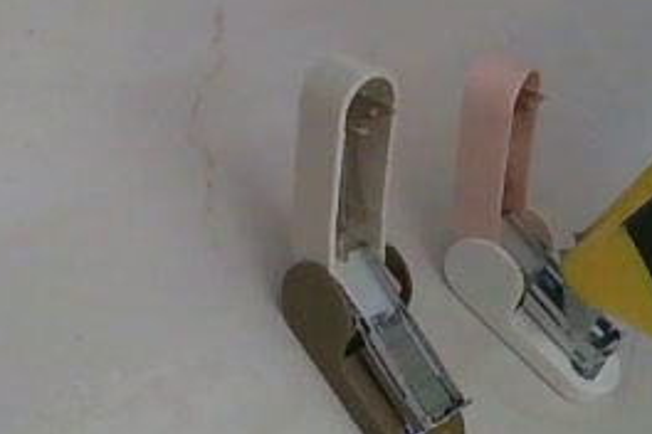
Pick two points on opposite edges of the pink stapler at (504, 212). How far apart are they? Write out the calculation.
Actual size ≈ 9.9 cm
Endpoints: (464, 86), (561, 392)
Size in pixels = √((561 - 464)² + (392 - 86)²) = 321 px
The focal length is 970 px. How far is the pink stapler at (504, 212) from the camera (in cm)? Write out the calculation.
Depth = focal length · actual size / size in pixels = 970 · 9.9 / 321 = 29.9 cm
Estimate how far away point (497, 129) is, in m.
0.286
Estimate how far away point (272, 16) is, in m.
0.349
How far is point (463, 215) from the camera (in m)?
0.299
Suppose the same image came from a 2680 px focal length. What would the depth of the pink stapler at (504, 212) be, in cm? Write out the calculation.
Depth = focal length · actual size / size in pixels = 2680 · 9.9 / 321 = 82.7 cm
